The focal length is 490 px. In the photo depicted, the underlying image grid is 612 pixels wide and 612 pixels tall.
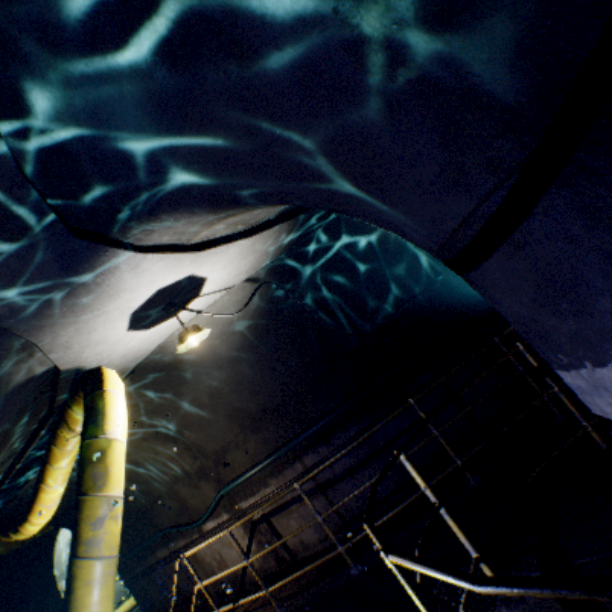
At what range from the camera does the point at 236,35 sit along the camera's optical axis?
2.08 meters

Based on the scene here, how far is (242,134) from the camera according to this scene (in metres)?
2.61

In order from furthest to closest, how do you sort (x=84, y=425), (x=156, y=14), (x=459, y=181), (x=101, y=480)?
(x=84, y=425) → (x=101, y=480) → (x=459, y=181) → (x=156, y=14)

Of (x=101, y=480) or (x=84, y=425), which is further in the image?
(x=84, y=425)

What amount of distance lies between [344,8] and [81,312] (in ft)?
10.6

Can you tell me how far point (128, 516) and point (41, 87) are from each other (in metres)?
10.0

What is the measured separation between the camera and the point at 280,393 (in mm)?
7664

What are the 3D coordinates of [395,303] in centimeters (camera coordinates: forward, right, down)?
(807, 138, -1)

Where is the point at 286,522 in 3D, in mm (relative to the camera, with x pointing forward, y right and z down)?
(7893, -351, 3617)

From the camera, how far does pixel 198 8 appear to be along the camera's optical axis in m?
1.98

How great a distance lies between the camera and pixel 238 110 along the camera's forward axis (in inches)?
96.4

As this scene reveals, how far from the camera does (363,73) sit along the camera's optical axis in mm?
2168

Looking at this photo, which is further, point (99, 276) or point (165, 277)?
point (165, 277)

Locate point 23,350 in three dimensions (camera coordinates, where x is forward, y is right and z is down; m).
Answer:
(4.15, -2.56, 0.41)

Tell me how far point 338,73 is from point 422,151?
52cm

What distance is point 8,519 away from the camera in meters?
7.70

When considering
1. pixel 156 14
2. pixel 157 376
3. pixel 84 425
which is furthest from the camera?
pixel 157 376

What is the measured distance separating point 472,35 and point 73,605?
4610mm

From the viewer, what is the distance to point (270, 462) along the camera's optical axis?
771 centimetres

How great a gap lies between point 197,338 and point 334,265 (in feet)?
9.21

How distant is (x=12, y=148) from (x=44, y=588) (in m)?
15.9

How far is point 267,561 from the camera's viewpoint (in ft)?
27.3

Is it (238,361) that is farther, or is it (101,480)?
(238,361)
